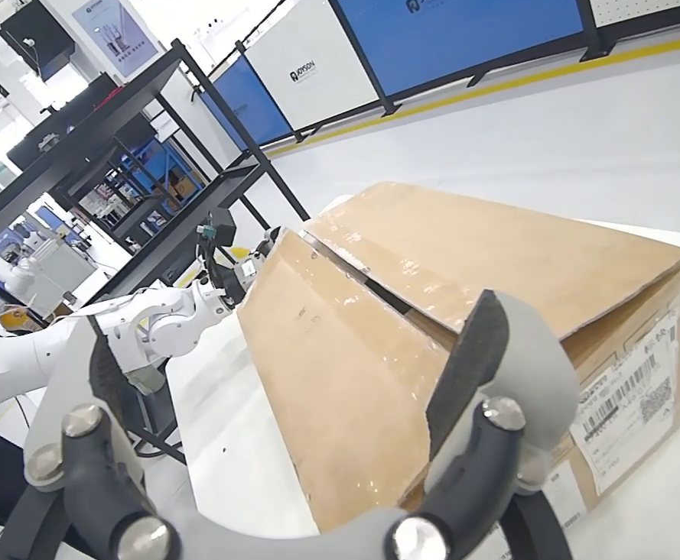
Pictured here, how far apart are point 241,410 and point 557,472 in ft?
1.37

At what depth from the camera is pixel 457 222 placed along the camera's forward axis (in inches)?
12.25

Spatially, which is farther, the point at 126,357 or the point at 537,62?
the point at 537,62

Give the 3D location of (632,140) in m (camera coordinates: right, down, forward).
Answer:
(1.063, -0.502, 1.384)

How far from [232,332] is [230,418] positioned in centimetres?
20.4

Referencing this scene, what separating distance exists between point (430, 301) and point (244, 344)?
1.558ft

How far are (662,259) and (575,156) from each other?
1563 mm

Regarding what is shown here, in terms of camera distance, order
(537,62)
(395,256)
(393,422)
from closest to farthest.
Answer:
(393,422)
(395,256)
(537,62)

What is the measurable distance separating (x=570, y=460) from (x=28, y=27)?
13.321ft

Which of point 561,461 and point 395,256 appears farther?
point 395,256

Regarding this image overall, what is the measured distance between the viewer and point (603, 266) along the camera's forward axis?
214 millimetres

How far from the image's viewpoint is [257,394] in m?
0.55

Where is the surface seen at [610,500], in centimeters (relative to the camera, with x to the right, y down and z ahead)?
(19.1, 15.7, 27.1)

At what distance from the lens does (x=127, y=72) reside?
3.01 meters

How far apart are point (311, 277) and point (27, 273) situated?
4.267 feet

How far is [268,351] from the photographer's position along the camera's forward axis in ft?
1.11

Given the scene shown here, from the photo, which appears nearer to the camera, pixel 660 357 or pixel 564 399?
pixel 564 399

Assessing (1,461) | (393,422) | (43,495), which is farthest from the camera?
(1,461)

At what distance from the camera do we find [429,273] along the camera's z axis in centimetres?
28.1

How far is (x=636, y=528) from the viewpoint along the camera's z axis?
0.25 m

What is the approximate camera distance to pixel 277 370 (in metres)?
0.31

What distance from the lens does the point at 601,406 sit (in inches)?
8.59

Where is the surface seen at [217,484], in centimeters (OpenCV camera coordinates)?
(-15.8, 26.4, 45.4)
